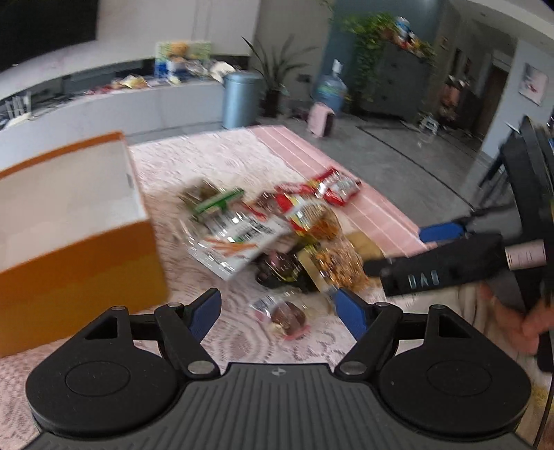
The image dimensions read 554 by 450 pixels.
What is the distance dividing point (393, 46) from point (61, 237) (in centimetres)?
303.2

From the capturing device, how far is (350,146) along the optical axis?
1777 mm

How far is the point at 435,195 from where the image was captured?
4.951ft

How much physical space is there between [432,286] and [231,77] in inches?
66.20

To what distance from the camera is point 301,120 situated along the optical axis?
2007 millimetres

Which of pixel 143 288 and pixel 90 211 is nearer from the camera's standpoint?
pixel 143 288

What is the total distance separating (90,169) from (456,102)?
5.53 meters

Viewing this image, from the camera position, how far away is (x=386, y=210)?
0.46m

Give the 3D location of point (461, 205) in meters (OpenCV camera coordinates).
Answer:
(1.313, -0.187, 1.507)

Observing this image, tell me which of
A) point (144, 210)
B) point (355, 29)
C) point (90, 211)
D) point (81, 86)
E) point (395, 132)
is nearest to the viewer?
point (144, 210)

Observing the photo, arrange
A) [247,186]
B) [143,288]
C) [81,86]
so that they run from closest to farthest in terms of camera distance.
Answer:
[143,288] < [247,186] < [81,86]

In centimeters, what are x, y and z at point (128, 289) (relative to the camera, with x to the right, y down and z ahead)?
(-14.1, 5.5, 21.1)

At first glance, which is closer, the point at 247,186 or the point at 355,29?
the point at 247,186

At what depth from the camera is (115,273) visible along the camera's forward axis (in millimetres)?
189

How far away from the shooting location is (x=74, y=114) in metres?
1.08

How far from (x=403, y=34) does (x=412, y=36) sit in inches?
9.51

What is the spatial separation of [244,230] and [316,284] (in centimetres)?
10.9

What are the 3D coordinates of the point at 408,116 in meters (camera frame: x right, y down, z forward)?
(1.768, -1.560, 2.936)

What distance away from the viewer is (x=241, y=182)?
44.9 cm

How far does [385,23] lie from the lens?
1.82m

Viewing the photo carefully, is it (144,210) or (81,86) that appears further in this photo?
(81,86)

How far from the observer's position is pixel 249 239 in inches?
12.14

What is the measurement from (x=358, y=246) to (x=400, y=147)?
7.057 ft
